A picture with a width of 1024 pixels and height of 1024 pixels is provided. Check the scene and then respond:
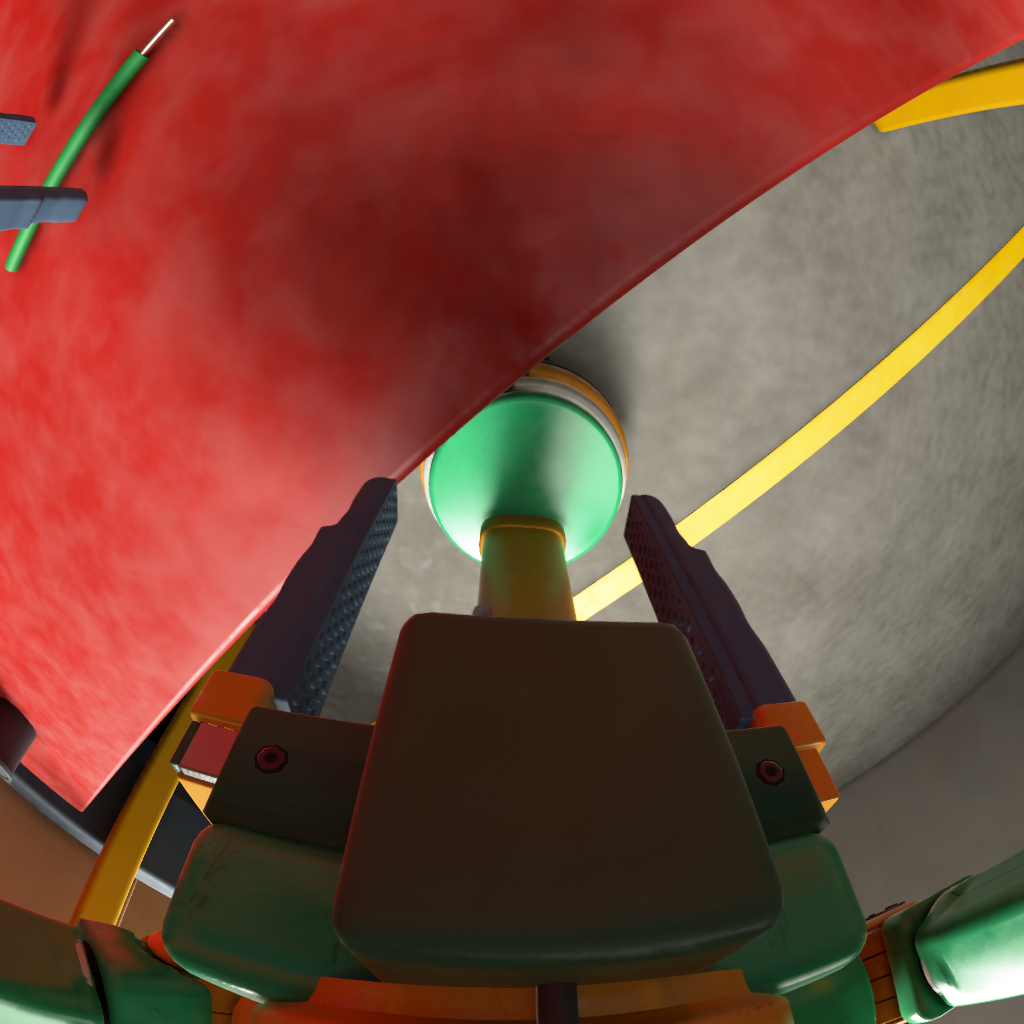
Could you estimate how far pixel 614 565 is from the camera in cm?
116.8

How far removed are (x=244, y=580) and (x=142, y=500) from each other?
3.44 inches

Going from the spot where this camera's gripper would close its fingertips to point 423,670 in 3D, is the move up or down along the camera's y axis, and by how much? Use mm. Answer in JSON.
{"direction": "down", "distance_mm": 16}

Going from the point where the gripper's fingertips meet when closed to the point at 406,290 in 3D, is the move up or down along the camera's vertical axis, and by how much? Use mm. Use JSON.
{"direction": "up", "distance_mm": 99}

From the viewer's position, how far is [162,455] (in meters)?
0.234

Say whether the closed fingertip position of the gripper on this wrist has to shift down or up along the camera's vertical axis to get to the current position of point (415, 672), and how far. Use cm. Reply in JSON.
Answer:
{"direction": "down", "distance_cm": 1.6}

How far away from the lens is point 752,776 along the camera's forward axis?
5.4 centimetres

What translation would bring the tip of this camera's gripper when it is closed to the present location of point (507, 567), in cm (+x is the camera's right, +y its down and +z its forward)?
(-0.7, 8.6, 56.4)

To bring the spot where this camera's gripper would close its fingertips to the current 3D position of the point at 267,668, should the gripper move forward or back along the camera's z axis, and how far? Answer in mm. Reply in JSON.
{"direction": "back", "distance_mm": 91}

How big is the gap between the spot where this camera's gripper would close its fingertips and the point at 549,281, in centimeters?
10.8

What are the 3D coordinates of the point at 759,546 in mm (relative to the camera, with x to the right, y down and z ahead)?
(644, 90, 1150)

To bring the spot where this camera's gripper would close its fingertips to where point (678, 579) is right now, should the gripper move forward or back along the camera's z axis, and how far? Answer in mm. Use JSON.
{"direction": "back", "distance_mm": 50}

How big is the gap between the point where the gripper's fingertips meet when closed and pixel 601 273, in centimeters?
11.8

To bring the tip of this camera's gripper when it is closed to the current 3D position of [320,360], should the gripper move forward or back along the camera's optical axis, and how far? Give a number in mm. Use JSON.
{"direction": "forward", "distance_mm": 46}

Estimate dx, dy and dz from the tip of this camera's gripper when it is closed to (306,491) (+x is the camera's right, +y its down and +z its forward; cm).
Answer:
(-11.1, -1.0, 7.7)

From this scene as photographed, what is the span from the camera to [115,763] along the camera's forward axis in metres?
0.404

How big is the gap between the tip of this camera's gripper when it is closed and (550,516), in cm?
71.6

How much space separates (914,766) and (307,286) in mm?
2848

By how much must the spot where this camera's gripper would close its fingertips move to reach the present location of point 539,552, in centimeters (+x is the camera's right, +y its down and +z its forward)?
(4.4, 6.7, 61.0)

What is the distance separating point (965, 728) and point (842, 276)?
2278mm
